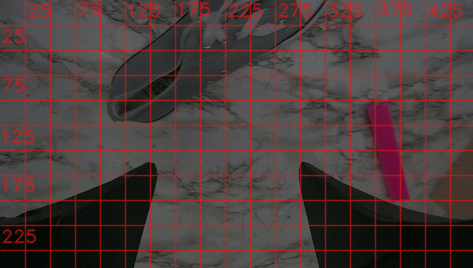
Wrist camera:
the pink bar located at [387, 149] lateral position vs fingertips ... Right by 21.4 cm.
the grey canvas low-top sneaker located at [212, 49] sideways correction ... Left by 1.5 cm.
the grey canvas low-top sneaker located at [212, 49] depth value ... 20.6 cm.
